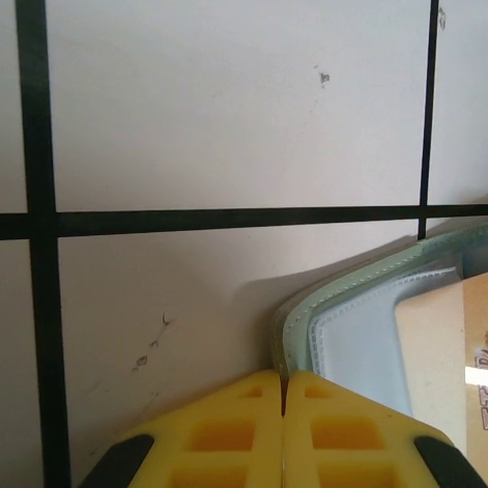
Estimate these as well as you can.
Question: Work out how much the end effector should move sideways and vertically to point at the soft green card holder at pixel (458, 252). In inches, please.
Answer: Jog 2.1 in to the right and 0.6 in up.

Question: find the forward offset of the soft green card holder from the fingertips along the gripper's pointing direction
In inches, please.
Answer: About 1.6 in along the axis.

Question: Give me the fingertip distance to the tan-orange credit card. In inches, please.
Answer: approx 2.4 in

